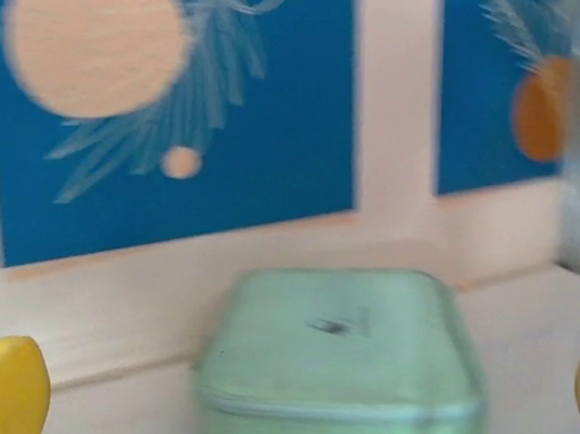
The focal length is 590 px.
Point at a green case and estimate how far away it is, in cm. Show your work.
Location: (341, 387)
Edge pixels: (196, 387), (484, 387)
Size in pixels = 484 - 196 = 288 px
Actual size ≈ 21.6 cm
Distance from the camera = focal length × actual size / size in pixels = 590 × 21.6 / 288 = 44.2 cm
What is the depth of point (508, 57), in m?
0.829
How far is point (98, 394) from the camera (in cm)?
58.0
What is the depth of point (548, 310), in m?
0.744
